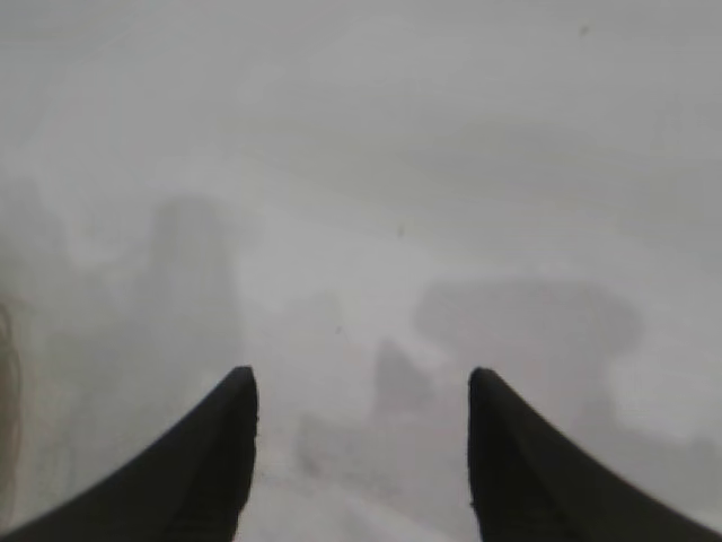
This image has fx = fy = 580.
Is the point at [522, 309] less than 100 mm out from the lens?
no
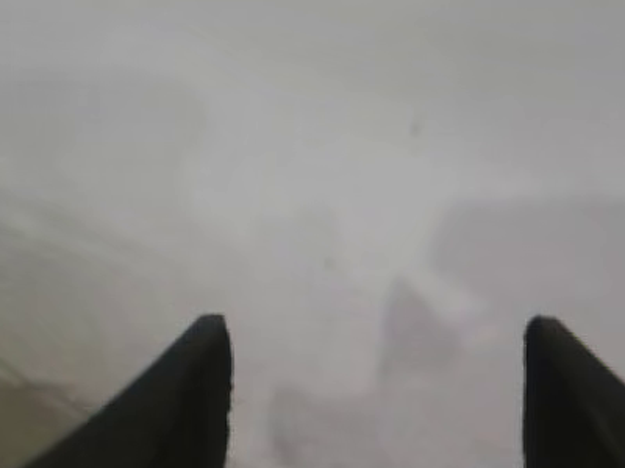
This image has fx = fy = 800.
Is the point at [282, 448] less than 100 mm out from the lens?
no
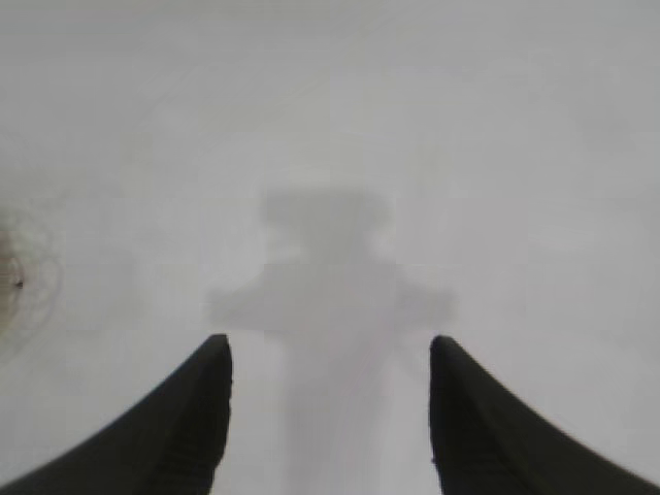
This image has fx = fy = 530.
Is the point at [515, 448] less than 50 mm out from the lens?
no
